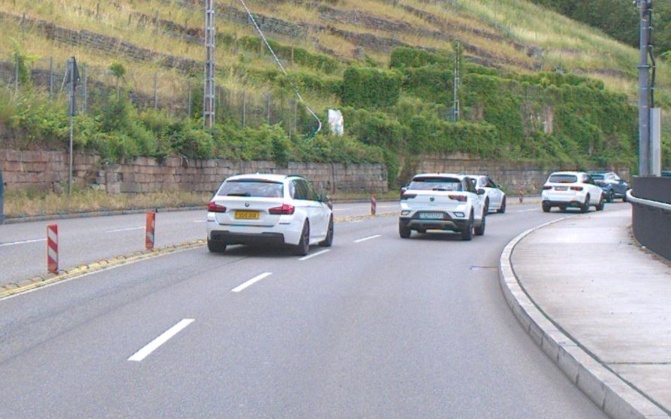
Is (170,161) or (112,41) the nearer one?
(170,161)

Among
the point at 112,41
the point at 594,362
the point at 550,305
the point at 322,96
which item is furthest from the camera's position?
the point at 322,96

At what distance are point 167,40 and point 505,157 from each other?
988 inches

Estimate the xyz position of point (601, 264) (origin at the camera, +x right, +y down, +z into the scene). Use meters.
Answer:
(4.11, 0.81, 18.87)

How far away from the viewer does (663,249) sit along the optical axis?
67.5 feet

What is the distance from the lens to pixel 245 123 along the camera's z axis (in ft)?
169

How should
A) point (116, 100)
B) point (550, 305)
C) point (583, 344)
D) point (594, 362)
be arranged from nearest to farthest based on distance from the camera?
point (594, 362) < point (583, 344) < point (550, 305) < point (116, 100)

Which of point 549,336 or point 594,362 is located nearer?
point 594,362

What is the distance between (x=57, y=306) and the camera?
13.8 m

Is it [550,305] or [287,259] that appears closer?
[550,305]

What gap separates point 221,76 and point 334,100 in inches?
433

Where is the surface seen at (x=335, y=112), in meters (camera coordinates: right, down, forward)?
(0.00, -4.57, 59.78)

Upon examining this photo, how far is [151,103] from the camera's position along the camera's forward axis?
46.7 m

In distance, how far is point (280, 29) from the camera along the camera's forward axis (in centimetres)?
7051

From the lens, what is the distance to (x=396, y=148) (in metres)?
65.4

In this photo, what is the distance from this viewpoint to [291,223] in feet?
71.0

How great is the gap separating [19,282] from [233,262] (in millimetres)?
4773

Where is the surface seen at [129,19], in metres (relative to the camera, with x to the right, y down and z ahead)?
(-9.86, -8.65, 57.57)

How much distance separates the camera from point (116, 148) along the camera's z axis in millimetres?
39109

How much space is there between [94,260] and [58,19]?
33.3 m

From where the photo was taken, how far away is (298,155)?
53.8 meters

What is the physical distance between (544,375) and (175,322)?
14.1 feet

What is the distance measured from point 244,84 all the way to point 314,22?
1738cm
